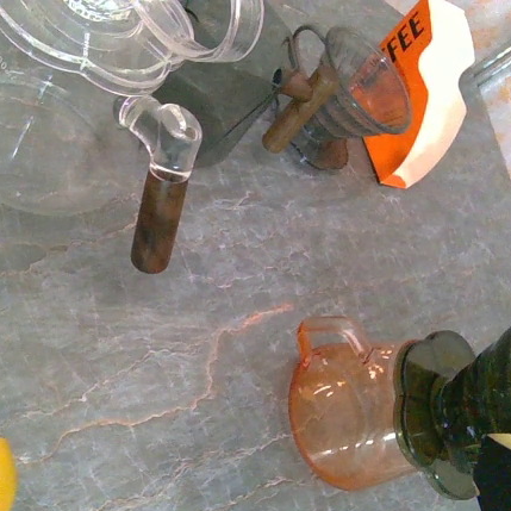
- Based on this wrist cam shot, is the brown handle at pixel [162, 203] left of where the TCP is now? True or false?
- True.
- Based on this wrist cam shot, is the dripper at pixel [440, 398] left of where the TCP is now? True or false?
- False.
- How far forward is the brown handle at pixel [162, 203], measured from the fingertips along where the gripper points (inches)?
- Estimated 6.1 in.
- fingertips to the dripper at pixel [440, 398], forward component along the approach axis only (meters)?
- The dripper at pixel [440, 398] is 0.133 m ahead.
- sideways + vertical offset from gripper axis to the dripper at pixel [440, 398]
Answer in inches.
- The gripper should go 4.2 in right and 3.6 in down.
